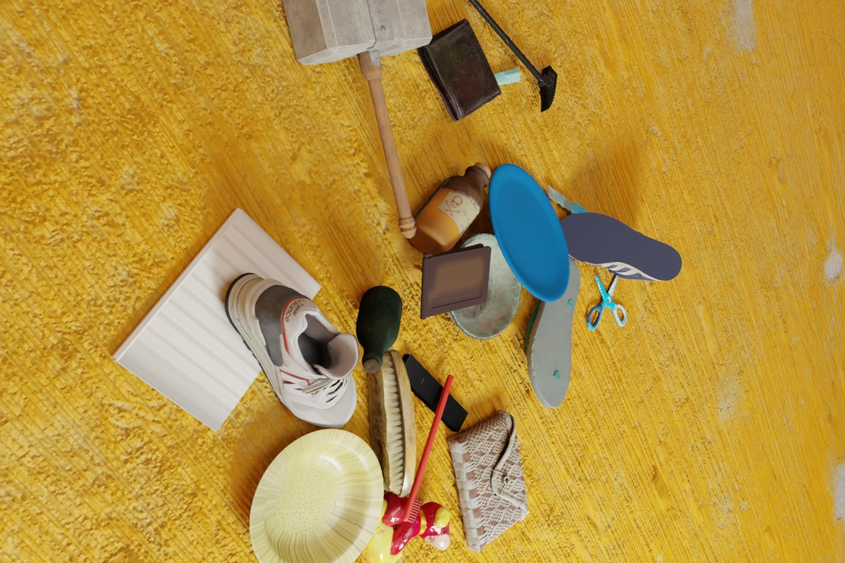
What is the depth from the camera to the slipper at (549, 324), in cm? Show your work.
Edge pixels: (569, 258), (554, 407)
True size across the line of sight ≈ 24.6 cm
Size in the image = √((569 - 554)² + (407 - 258)²) = 150 px
Focal length ≈ 720 px
Distance = focal length · true size / size in the image = 720 · 24.6 / 150 = 118.1 cm
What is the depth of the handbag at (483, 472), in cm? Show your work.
Edge pixels: (503, 410), (478, 551)
True size across the line of sight ≈ 21.7 cm
Size in the image = √((503 - 478)² + (551 - 410)²) = 143 px
Distance = focal length · true size / size in the image = 720 · 21.7 / 143 = 109.3 cm
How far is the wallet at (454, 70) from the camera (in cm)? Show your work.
Edge pixels: (440, 31), (478, 108)
True size across the line of sight ≈ 12.4 cm
Size in the image = √((478 - 440)² + (108 - 31)²) = 86 px
Distance = focal length · true size / size in the image = 720 · 12.4 / 86 = 103.8 cm
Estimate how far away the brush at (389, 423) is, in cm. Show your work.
Edge pixels: (389, 350), (398, 496)
True size across the line of sight ≈ 19.2 cm
Size in the image = √((398 - 389)² + (496 - 350)²) = 146 px
Distance = focal length · true size / size in the image = 720 · 19.2 / 146 = 94.7 cm
